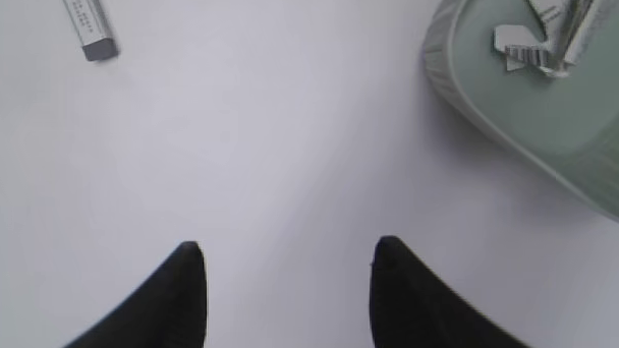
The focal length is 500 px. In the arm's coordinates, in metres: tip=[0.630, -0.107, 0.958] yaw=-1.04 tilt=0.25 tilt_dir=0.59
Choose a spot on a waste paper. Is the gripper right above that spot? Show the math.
Waste paper: at (551, 16)
Going straight down, the gripper lands at: (291, 161)
Error right in the image ~ 0.141 m
Error up in the image ~ 0.081 m
Image right, in the arm's axes = (cos(yaw), sin(yaw)) = (cos(-1.04), sin(-1.04)) = (0.506, -0.862)
Image up, in the arm's axes = (-sin(yaw), cos(yaw)) = (0.862, 0.506)
Move = error right * image right + error up * image up = 0.141 * (0.506, -0.862) + 0.081 * (0.862, 0.506) = (0.141, -0.081) m
Target = tip + move = (0.630, -0.107) + (0.141, -0.081) = (0.771, -0.188) m
Distance to move = sqrt(0.141**2 + (-0.081)**2) = 0.163 m
Lined up (within 0.02 m)? 0.163 >= 0.02, so no
